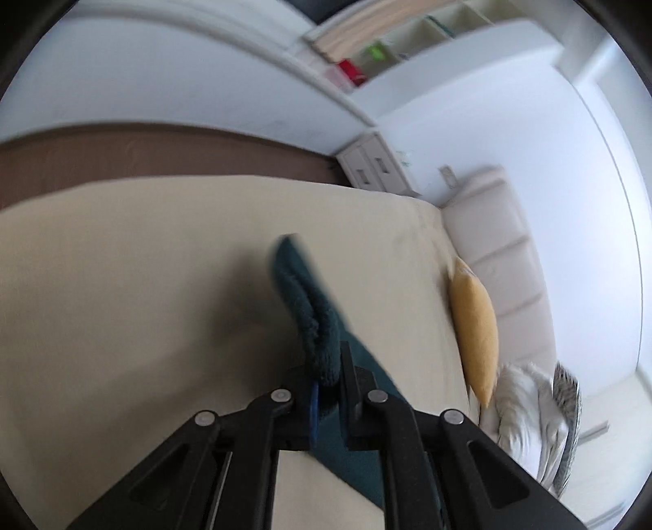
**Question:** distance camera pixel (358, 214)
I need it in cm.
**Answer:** Approx. 35.0 centimetres.

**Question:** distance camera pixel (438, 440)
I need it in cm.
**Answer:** Approx. 5.9 centimetres.

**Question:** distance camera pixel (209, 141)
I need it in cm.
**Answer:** Approx. 82.7 centimetres.

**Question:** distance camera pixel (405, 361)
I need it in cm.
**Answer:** Approx. 29.9 centimetres.

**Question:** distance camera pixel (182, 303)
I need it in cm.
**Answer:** Approx. 12.2 centimetres.

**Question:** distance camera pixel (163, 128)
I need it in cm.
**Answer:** Approx. 65.8 centimetres.

